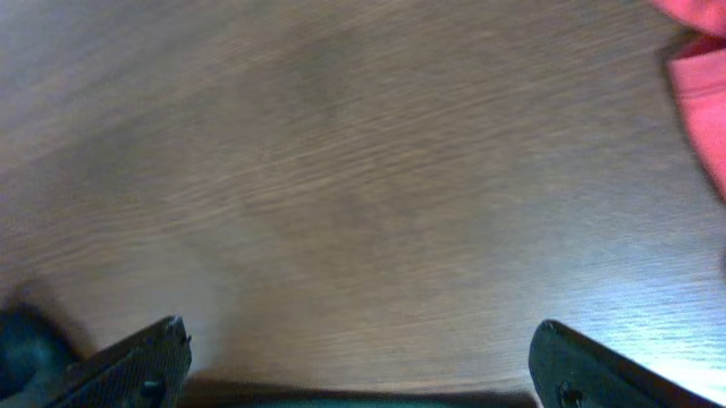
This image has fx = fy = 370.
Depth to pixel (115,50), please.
11.8 in
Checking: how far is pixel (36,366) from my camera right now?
13.2 in
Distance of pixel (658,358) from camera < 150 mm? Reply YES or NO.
NO
